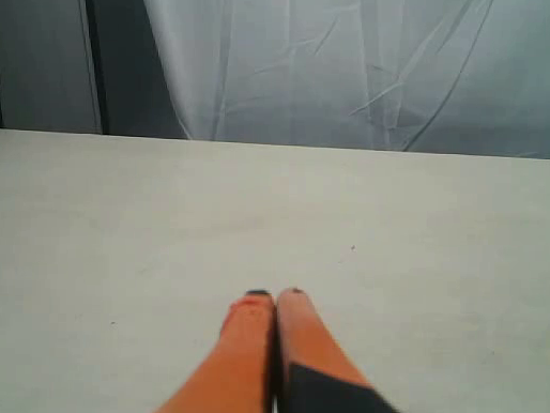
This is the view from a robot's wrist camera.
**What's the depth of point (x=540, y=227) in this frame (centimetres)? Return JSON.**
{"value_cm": 54.5}

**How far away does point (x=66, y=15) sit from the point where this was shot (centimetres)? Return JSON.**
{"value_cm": 92.9}

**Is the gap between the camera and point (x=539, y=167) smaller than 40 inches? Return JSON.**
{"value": true}

